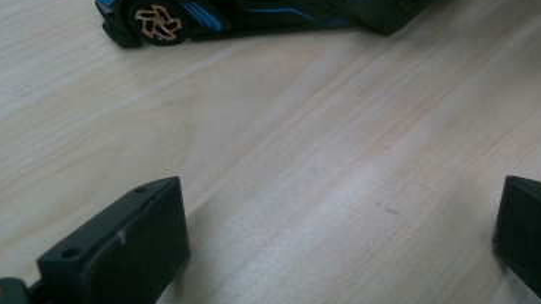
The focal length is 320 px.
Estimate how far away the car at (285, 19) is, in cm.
12.8
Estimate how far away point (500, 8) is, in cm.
14.6
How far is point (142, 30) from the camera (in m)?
0.127
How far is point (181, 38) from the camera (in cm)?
13.3
